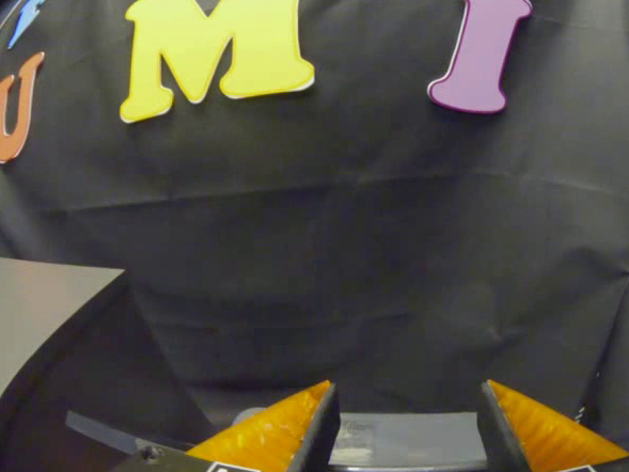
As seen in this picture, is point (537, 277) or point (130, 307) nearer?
point (537, 277)

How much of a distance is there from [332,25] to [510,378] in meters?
0.603

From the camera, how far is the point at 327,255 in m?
0.443

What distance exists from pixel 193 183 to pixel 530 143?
42.7cm

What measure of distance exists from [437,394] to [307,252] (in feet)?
1.058

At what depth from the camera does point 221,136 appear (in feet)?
1.337

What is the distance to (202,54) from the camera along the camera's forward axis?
1.188 feet

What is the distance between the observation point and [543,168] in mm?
334

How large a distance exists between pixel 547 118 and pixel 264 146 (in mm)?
338

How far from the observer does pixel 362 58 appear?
334 millimetres

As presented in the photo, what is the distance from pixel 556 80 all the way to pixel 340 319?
46.1 cm

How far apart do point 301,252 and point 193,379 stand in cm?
36.2

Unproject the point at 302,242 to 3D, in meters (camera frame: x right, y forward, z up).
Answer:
(-0.015, 0.444, -0.010)

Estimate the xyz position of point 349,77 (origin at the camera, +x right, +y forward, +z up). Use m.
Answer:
(0.026, 0.346, 0.202)

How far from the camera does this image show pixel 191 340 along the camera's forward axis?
54.6cm

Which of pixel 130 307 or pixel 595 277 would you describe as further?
pixel 130 307

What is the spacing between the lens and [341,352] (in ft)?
1.607

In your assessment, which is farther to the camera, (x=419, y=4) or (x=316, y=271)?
(x=316, y=271)

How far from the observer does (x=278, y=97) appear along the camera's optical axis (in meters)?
0.374

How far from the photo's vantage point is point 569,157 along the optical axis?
31.6cm

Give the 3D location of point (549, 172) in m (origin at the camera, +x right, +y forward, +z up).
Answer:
(0.271, 0.332, 0.094)
